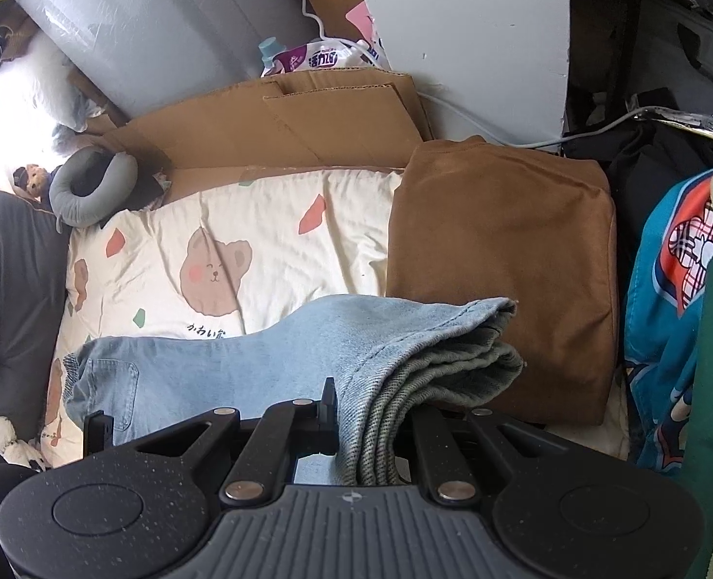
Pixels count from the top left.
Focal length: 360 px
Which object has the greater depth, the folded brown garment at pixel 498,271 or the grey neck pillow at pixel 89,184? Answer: grey neck pillow
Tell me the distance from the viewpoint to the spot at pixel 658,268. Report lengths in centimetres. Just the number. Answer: 25.0
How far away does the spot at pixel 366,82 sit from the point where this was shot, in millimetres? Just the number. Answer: 460
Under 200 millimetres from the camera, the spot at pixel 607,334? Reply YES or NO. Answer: NO
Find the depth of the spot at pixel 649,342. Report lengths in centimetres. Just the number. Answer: 28.4
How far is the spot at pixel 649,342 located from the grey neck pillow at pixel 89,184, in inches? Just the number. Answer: 49.0
